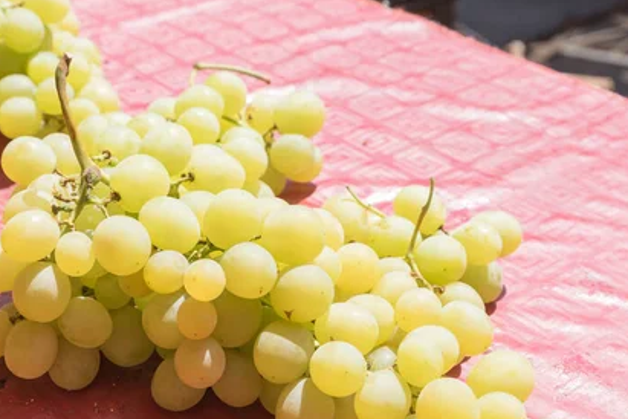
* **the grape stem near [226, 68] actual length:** 3.3 centimetres
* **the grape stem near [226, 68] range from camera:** 62.1 centimetres
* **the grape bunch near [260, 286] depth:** 49.6 centimetres
